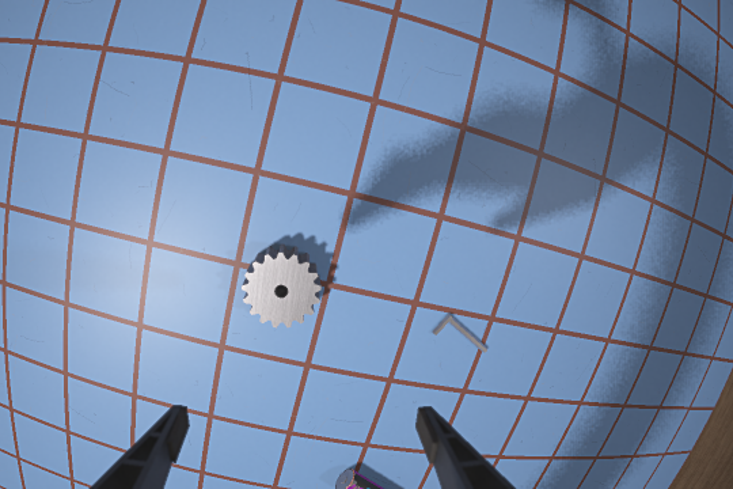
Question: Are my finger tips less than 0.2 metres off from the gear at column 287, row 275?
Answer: Yes.

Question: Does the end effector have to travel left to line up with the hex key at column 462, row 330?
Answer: No.

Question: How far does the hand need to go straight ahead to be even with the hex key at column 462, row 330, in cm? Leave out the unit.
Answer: 13.5

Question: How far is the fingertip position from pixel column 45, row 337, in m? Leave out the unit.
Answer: 0.242

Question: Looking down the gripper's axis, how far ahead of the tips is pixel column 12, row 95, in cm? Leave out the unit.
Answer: 14.2

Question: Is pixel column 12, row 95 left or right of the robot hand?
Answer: left

